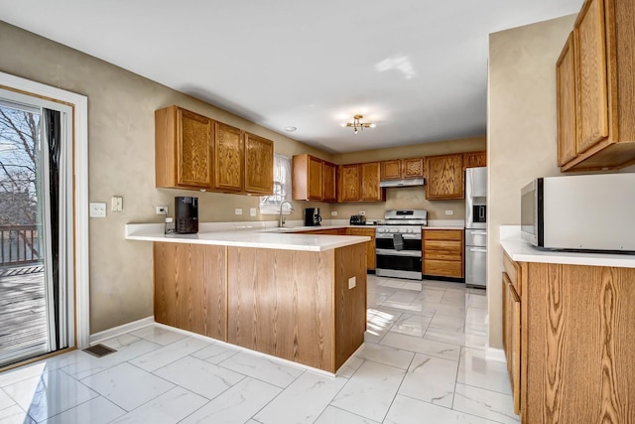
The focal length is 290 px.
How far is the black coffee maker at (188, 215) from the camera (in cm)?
293.2
